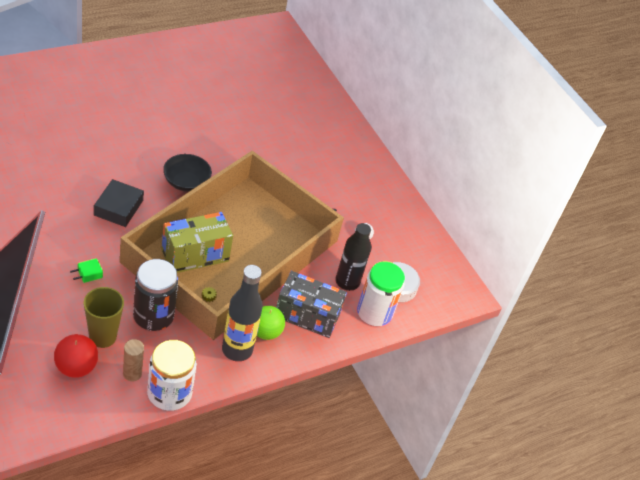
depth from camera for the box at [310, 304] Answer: The box at [310, 304] sits about 1.95 meters away.
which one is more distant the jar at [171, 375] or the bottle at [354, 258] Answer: Farther: the bottle
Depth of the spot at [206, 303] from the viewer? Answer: Around 1.91 meters.
